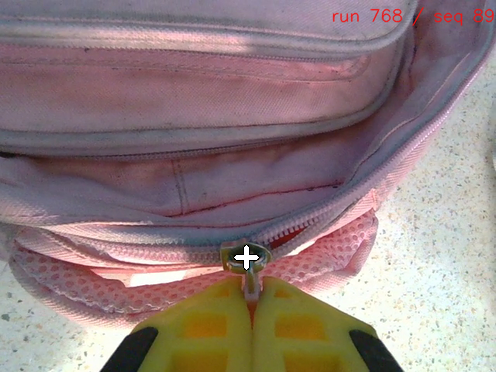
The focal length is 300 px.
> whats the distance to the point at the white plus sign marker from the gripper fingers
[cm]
1.4
